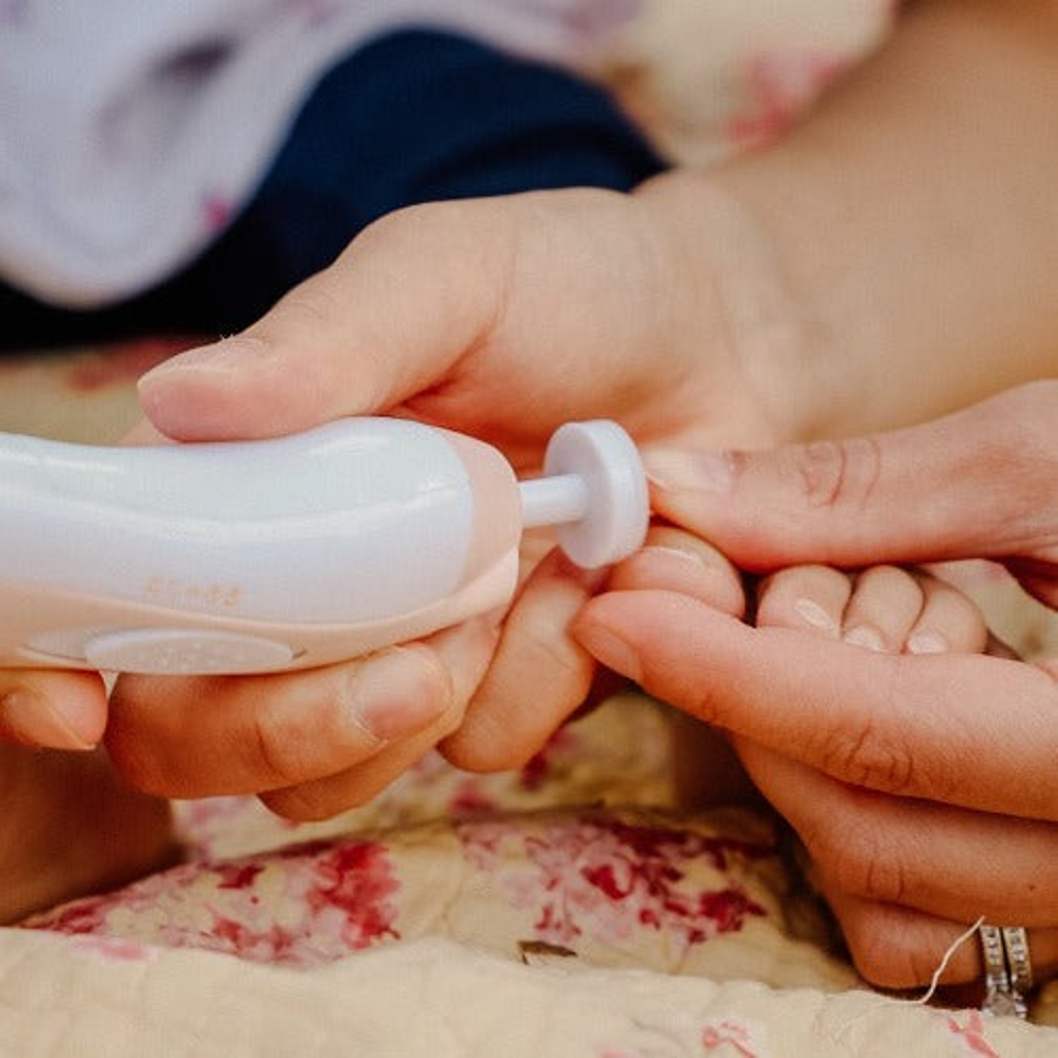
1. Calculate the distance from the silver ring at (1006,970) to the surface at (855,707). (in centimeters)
5.6 centimeters
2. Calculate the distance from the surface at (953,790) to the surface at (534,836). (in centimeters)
7.8 centimeters
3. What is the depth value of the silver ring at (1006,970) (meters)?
0.373 meters
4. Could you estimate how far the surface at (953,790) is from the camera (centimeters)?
36.0 centimeters
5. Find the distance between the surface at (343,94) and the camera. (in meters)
0.507 meters
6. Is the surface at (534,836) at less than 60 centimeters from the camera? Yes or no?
yes
